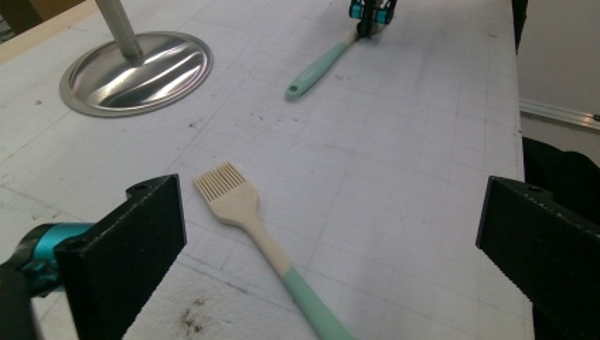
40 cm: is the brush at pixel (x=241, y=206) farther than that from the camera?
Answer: No.
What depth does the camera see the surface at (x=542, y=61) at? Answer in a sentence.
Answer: It's about 107.8 cm away.
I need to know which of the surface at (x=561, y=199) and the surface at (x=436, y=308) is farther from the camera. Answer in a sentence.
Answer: The surface at (x=561, y=199) is farther.
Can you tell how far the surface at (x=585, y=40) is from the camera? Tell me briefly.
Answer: Roughly 98.0 cm from the viewpoint.
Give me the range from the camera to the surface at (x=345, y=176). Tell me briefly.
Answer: Depth: 22.5 cm.
